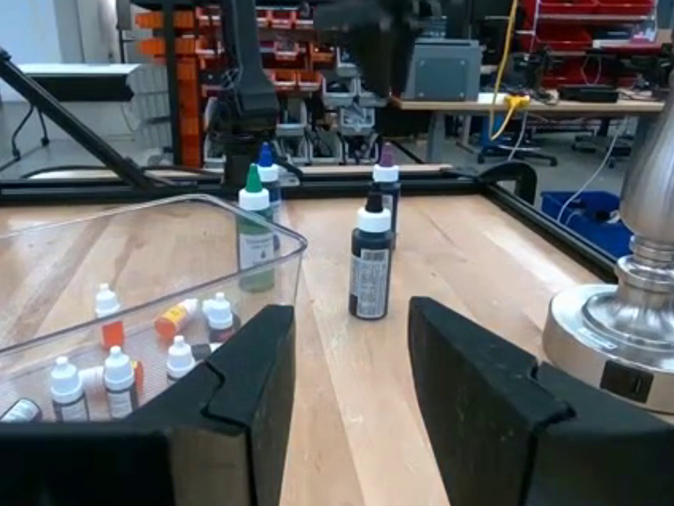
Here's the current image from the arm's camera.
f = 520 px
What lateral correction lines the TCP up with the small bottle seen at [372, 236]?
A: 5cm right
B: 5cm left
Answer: A: 5cm right
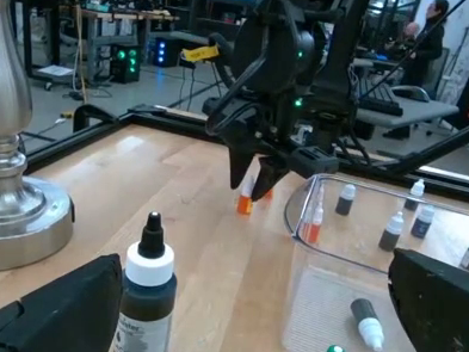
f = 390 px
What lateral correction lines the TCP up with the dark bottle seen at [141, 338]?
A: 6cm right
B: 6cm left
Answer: B: 6cm left
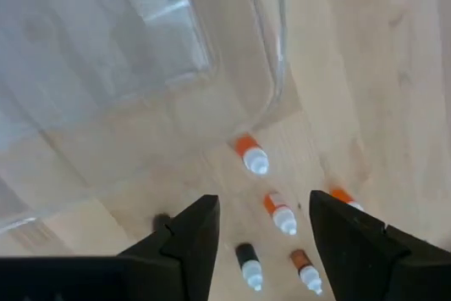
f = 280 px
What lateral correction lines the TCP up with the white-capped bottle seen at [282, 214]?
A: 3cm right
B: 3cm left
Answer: A: 3cm right
